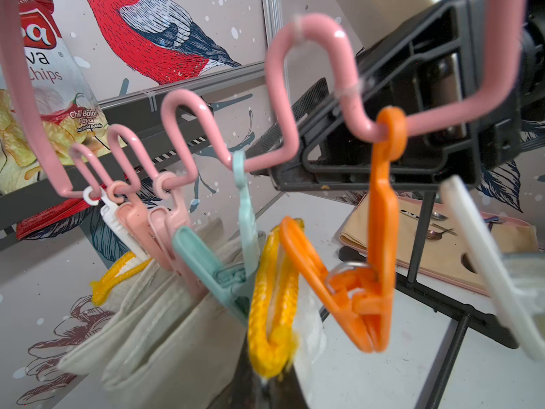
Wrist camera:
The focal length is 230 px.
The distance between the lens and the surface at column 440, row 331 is 43.0 cm.
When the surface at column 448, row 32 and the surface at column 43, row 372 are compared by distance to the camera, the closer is the surface at column 448, row 32.
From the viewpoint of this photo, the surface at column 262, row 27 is 68.9 cm away.
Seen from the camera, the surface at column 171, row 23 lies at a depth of 48.8 cm.
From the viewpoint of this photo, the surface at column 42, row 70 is 25.9 cm away.
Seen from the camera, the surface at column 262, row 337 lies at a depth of 7.1 cm.
